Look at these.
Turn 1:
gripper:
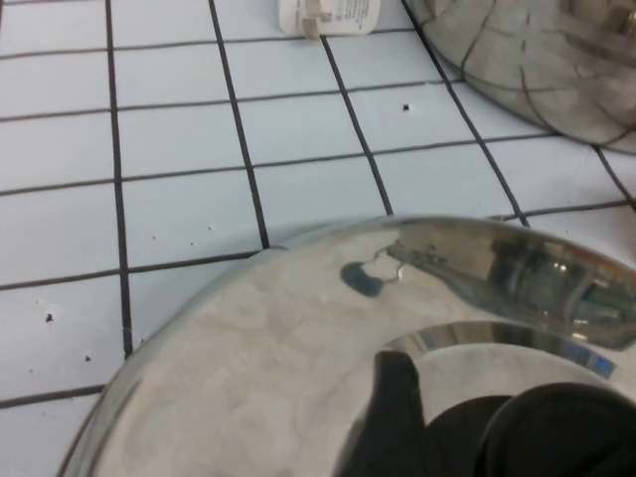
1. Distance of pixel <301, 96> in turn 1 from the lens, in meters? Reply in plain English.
From where the picture was taken, pixel <301, 96> in turn 1 is about 0.260 m away.
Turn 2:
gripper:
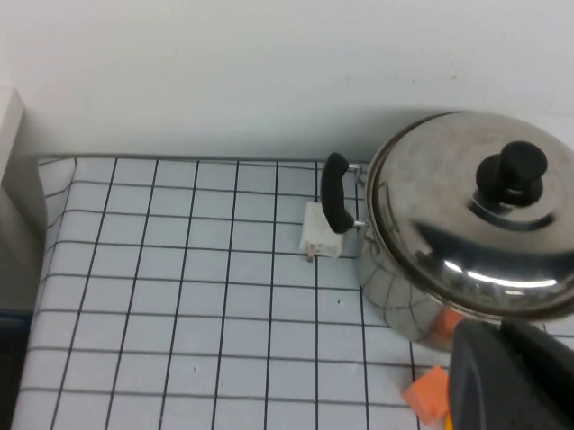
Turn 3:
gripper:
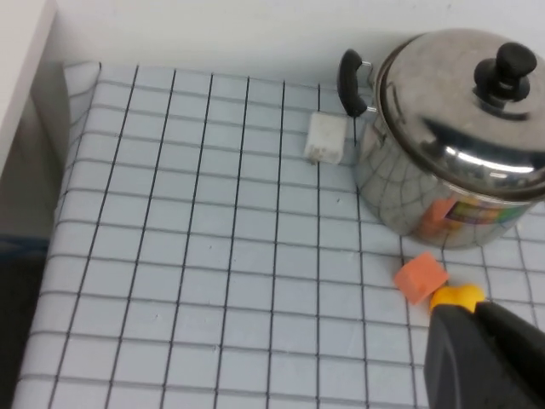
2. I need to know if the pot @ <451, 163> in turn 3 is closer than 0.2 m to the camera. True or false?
False
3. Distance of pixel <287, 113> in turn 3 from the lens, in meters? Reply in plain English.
In camera coordinates, pixel <287, 113> in turn 3 has a depth of 0.672 m.
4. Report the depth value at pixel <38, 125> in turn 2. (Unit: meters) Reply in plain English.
From where the picture was taken, pixel <38, 125> in turn 2 is about 0.654 m away.
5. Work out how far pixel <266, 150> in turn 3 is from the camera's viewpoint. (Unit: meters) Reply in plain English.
Pixel <266, 150> in turn 3 sits 0.636 m from the camera.
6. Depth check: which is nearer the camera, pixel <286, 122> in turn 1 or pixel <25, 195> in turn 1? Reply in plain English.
Between pixel <25, 195> in turn 1 and pixel <286, 122> in turn 1, the nearer to the camera turns out to be pixel <25, 195> in turn 1.
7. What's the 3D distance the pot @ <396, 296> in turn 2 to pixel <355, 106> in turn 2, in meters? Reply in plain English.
The segment joining the pot @ <396, 296> in turn 2 and pixel <355, 106> in turn 2 has a length of 0.233 m.
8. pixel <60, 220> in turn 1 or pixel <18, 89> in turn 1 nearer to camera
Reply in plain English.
Between pixel <60, 220> in turn 1 and pixel <18, 89> in turn 1, the one more in the foreground is pixel <60, 220> in turn 1.
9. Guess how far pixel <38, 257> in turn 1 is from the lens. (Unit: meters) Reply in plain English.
The estimated depth of pixel <38, 257> in turn 1 from the camera is 0.198 m.
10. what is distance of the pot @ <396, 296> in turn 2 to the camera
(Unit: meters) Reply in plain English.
Measured from the camera, the pot @ <396, 296> in turn 2 is 0.509 m away.
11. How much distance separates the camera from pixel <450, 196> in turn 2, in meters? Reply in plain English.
Measured from the camera, pixel <450, 196> in turn 2 is 0.460 m away.
